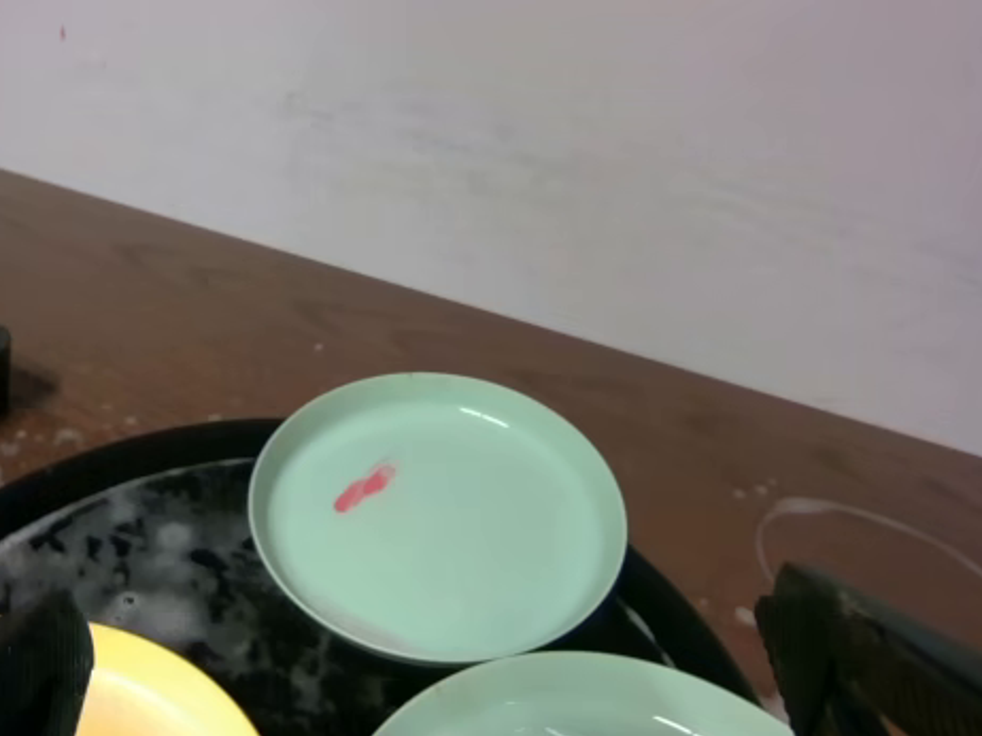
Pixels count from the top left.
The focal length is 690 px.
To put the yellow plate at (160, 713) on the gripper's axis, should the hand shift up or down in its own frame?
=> down
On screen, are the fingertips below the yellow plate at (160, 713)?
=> no
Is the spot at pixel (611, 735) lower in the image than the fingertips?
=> yes
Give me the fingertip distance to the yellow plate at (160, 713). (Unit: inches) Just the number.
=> 7.5
